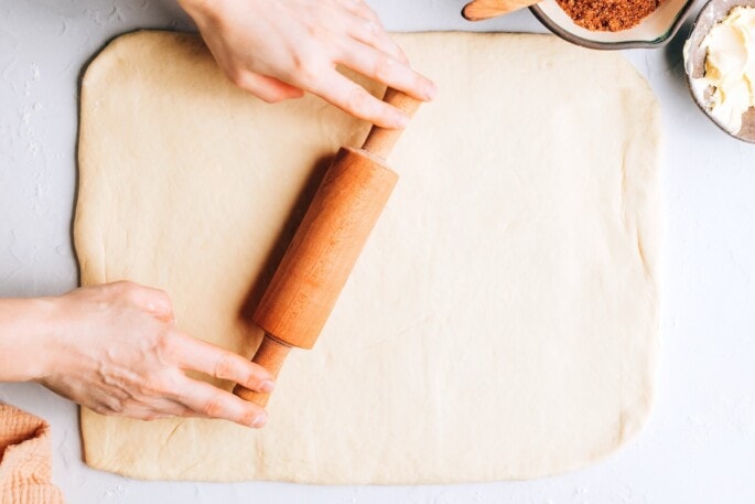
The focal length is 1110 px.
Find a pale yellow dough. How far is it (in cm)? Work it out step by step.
Pixel: (432, 283)
Opposite edges: (75, 226), (657, 288)
Span in the image = √((657 - 75)² + (288 - 226)²) = 585 px
Physical span ≈ 43.0 cm
Depth = focal length · physical span / span in the image = 1110 · 43.0 / 585 = 81.6 cm
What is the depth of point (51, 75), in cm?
82.8
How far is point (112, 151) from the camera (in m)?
0.811
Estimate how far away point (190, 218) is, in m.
0.812
